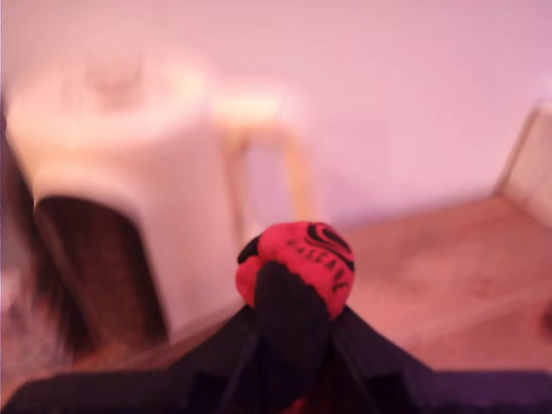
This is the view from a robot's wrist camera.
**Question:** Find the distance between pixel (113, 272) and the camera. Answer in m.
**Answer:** 0.279 m

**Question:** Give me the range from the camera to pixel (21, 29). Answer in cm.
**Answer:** 30.0 cm

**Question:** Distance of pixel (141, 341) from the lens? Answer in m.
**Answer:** 0.323 m

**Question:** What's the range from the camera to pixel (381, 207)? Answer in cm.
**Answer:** 53.8 cm

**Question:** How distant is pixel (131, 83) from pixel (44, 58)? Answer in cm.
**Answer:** 9.6 cm

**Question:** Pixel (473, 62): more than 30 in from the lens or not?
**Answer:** No

